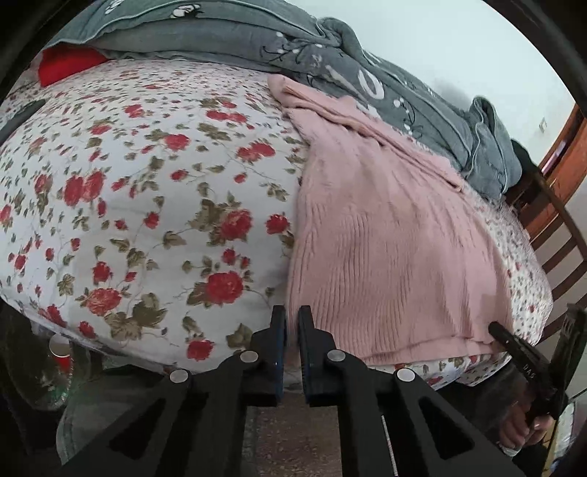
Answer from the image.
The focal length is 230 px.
Comparing how far the point at x=133, y=264 and the point at x=240, y=427 are from the camera, the farther is the point at x=133, y=264.
The camera is separated from the point at x=181, y=102 by 182 mm.
Along the camera's viewing axis, the point at x=411, y=232 is 175 mm out.
